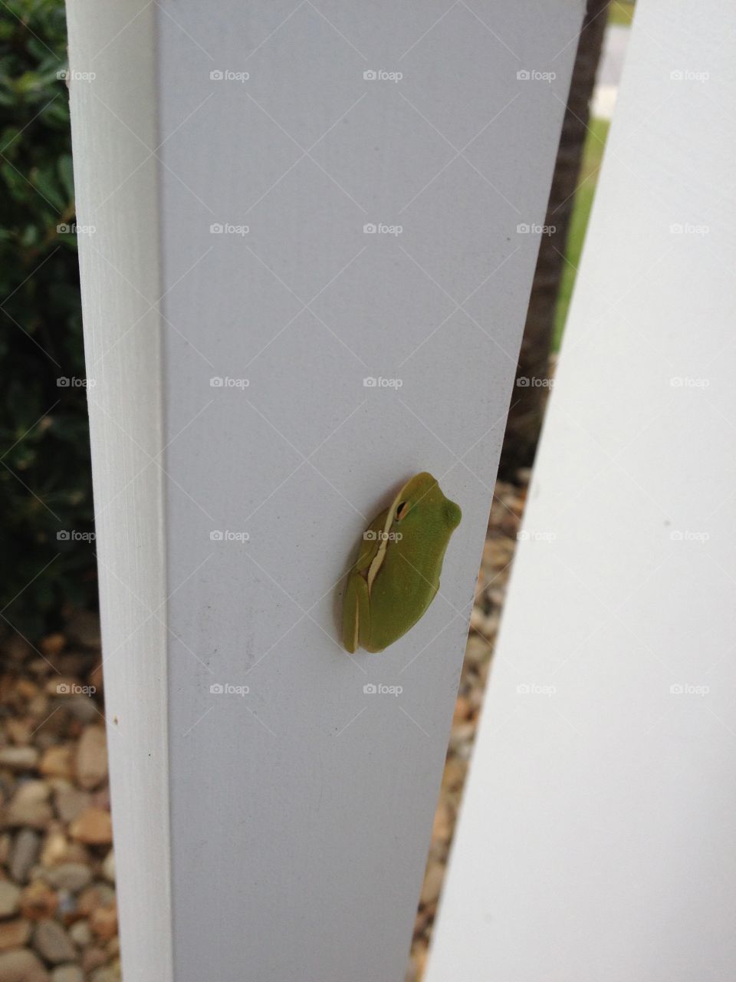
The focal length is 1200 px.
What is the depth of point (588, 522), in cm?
37.9
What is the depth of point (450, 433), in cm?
27.7
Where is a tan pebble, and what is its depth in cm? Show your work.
Position in the image: (91, 757)
Opposite edges: (88, 789), (94, 725)
Apparent size = sqrt((94 - 88)**2 + (789 - 725)**2) = 64 px
Physical size ~ 3.4 cm
Distance = focal length * physical size / apparent size = 1200 * 3.4 / 64 = 63.8 cm
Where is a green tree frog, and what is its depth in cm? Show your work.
Position in the image: (398, 565)
Opposite edges: (353, 651), (435, 480)
Apparent size = sqrt((435 - 353)**2 + (651 - 480)**2) = 190 px
Physical size ~ 4.5 cm
Distance = focal length * physical size / apparent size = 1200 * 4.5 / 190 = 28.4 cm
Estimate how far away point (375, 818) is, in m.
0.333
